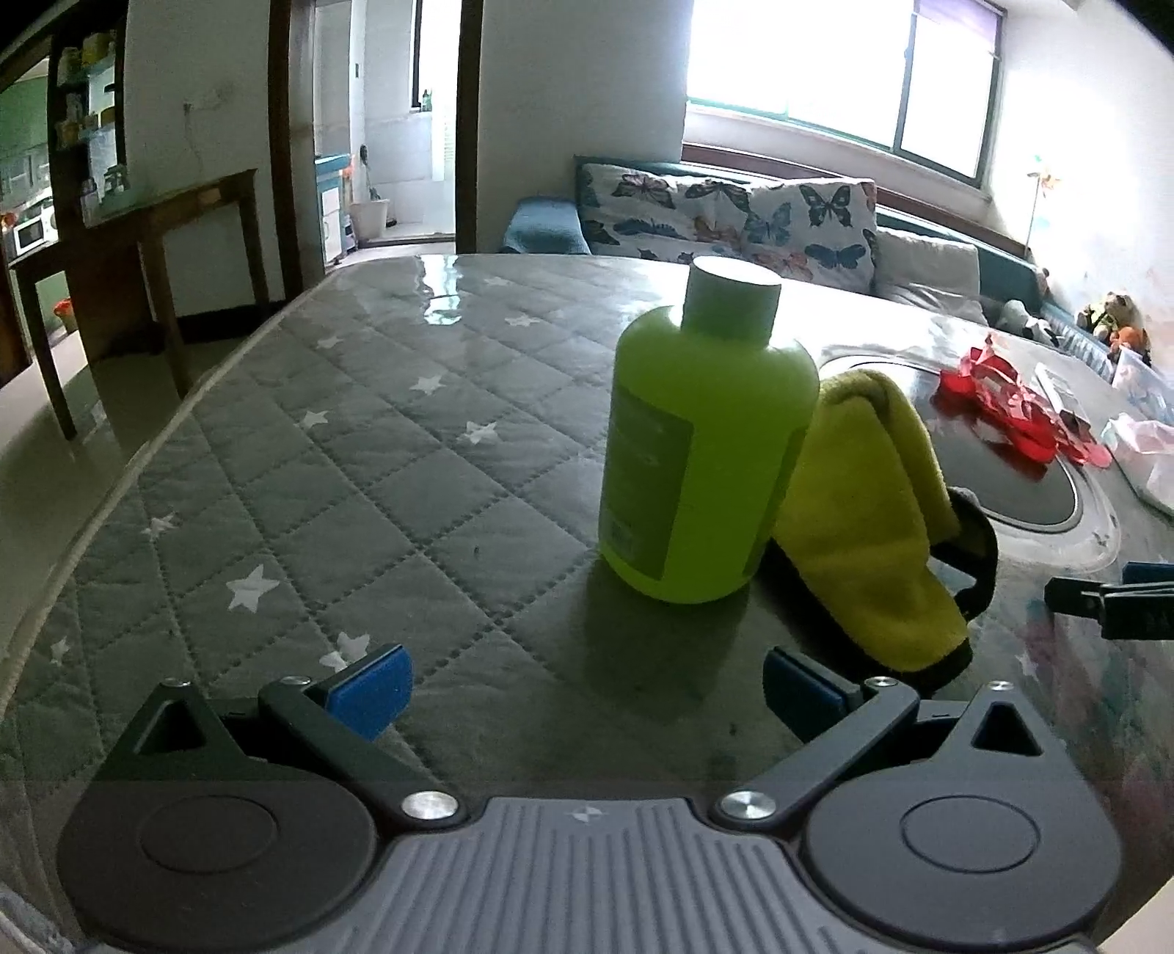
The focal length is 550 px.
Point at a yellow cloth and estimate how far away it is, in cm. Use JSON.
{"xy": [866, 505], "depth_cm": 19.5}
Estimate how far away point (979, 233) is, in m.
1.964
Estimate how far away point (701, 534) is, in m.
0.173
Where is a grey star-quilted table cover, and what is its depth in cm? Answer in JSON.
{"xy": [389, 468], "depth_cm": 25.6}
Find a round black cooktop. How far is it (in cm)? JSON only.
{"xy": [1033, 494], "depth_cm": 29.6}
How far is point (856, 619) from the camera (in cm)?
17.9
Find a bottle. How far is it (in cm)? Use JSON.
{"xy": [711, 402], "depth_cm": 14.5}
